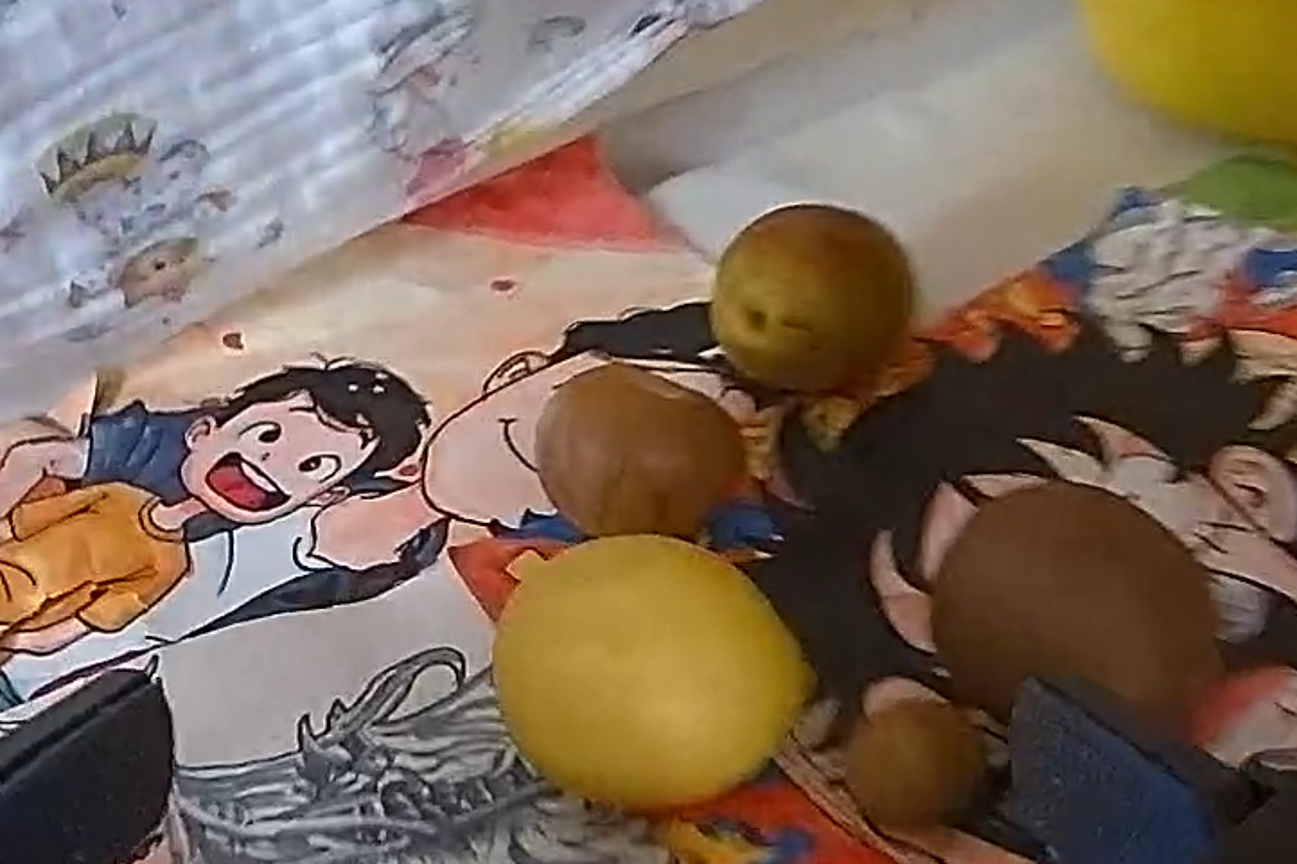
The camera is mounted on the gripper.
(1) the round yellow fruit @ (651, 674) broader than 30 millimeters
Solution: Yep
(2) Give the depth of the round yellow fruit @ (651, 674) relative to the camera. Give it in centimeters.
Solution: 25.0 centimeters
